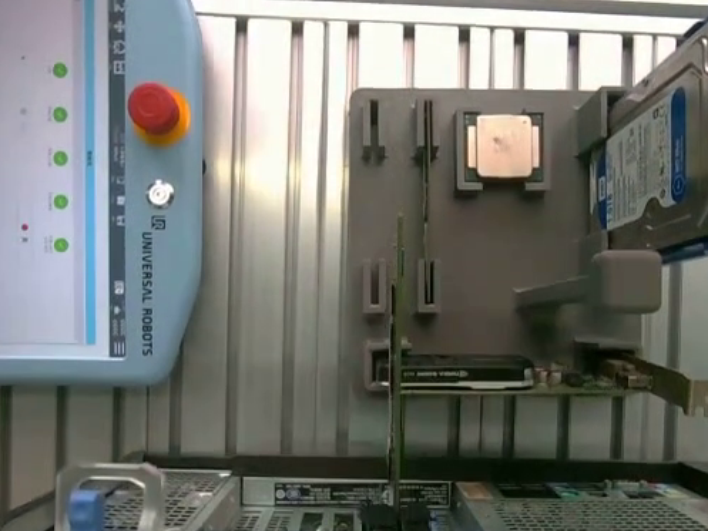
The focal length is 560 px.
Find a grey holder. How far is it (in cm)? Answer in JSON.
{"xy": [147, 476], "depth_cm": 26.3}
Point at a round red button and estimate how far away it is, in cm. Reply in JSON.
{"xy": [153, 106], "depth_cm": 33.6}
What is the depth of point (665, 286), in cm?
40.8
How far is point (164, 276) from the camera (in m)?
0.361
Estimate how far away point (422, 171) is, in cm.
39.0
